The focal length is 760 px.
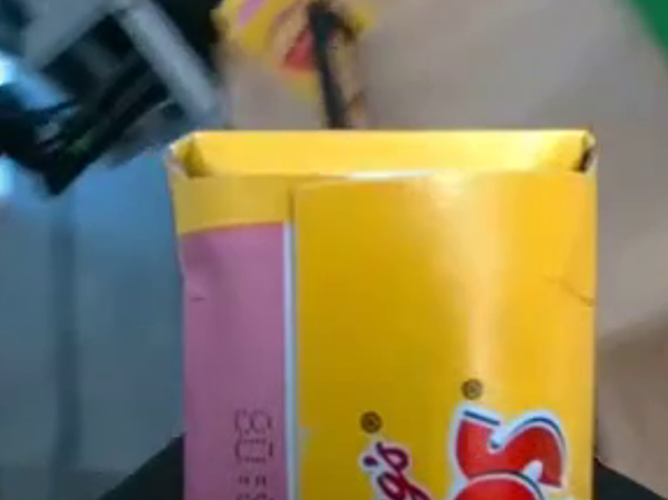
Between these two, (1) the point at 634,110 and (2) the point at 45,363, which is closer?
(1) the point at 634,110

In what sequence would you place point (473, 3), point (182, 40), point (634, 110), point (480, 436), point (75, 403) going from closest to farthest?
point (480, 436), point (634, 110), point (473, 3), point (182, 40), point (75, 403)

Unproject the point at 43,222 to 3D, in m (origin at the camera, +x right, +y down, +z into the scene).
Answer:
(-1.298, -0.123, 3.314)

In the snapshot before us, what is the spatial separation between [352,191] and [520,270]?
16 millimetres

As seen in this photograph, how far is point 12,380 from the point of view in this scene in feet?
10.011

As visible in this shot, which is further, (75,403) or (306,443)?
(75,403)

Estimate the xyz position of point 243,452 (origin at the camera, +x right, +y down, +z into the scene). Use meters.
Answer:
(-0.008, 0.018, 0.066)

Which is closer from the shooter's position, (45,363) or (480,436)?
(480,436)

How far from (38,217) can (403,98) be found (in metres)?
3.313

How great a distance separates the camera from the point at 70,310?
9.601 ft

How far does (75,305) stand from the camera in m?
2.912

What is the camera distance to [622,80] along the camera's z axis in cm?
27.6

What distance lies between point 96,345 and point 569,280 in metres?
2.822

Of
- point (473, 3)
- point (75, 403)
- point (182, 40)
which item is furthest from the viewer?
point (75, 403)

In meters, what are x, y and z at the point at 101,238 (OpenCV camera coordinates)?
(-0.921, -0.044, 2.948)

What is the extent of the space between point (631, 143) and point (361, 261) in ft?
0.739

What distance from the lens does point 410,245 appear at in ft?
0.217

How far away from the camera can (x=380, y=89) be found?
14.18 inches

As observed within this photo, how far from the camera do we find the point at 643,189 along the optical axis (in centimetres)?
25.7

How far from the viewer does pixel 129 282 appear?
8.917ft

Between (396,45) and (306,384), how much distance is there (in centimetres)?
31.6

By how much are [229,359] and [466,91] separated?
27.4cm

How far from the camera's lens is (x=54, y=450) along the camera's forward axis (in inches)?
105.47
